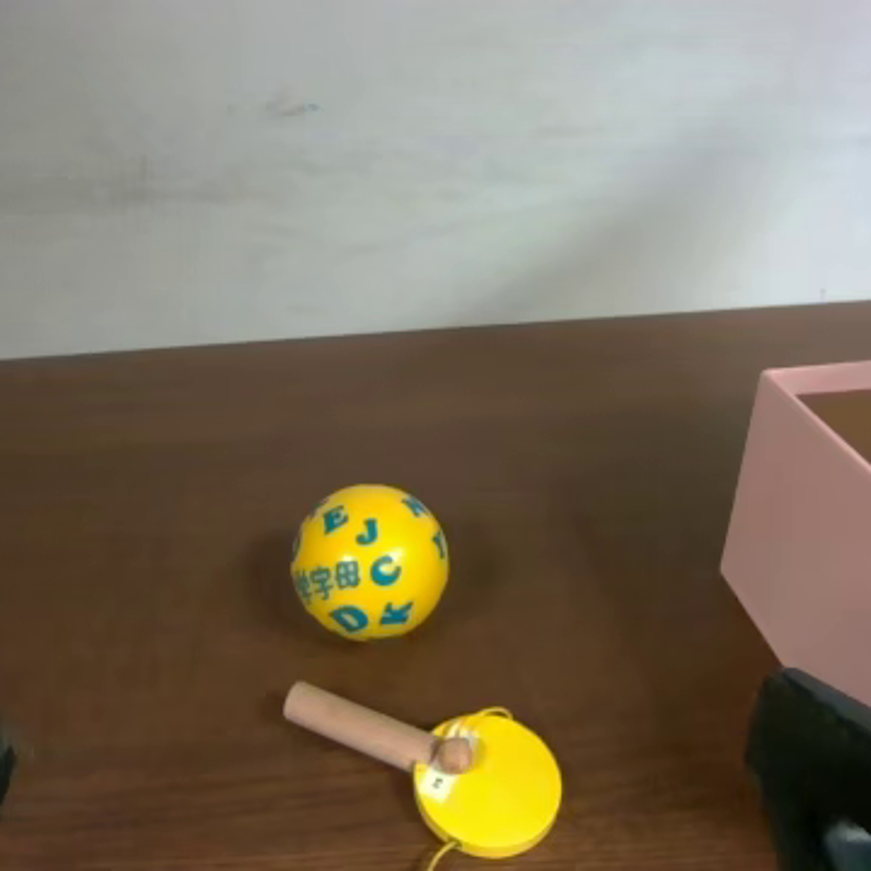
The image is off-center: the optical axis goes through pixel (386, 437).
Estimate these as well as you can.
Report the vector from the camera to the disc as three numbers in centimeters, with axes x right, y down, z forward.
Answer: [3.5, 12.1, 25.6]
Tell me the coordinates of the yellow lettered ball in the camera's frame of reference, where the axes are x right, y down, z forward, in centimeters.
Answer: [-0.7, 5.1, 31.8]
